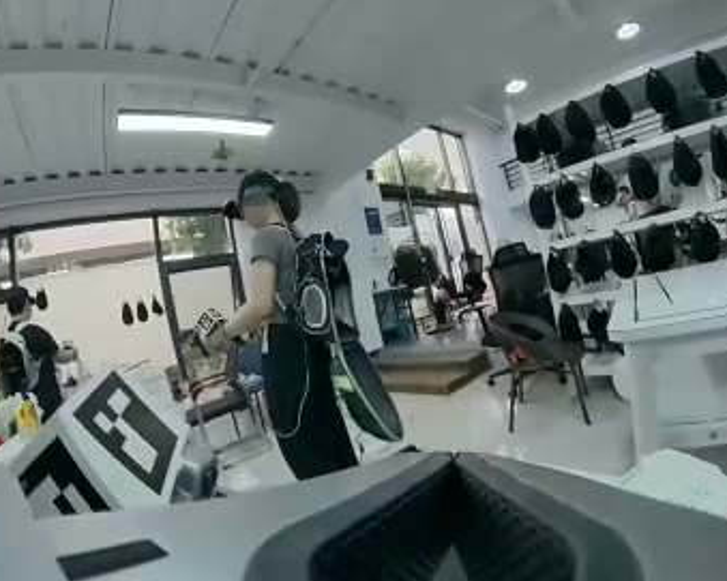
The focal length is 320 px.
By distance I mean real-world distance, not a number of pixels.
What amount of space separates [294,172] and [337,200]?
75.5 cm

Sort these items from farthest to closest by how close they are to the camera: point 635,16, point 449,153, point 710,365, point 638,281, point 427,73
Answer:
point 449,153 > point 427,73 > point 635,16 > point 638,281 > point 710,365

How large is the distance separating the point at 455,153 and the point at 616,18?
4056 millimetres

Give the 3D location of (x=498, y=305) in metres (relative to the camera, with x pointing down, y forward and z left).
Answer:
(0.127, 2.556, -1.123)

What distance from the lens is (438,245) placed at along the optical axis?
16.938ft

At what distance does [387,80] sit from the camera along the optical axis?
9.027ft

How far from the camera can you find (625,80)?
1.203 metres

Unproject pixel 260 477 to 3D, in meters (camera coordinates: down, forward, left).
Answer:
(1.333, 2.234, 0.803)

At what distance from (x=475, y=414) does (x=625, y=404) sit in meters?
0.996

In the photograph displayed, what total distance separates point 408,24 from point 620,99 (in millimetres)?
1660

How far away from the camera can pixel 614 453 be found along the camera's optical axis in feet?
3.552

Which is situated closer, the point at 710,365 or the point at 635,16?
the point at 710,365

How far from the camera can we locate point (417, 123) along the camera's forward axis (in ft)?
10.471

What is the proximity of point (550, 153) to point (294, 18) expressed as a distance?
76.20 inches

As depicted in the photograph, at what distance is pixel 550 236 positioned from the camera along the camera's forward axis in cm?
179.6

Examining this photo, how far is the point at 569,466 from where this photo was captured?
1.156m

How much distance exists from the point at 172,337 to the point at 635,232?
4428mm

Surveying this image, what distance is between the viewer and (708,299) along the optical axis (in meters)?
0.383

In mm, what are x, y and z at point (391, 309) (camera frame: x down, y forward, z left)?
(280, 4736, -395)

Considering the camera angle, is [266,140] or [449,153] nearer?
[266,140]

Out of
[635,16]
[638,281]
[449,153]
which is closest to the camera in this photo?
[638,281]

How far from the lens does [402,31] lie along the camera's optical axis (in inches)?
84.25

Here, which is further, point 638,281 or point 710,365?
point 638,281
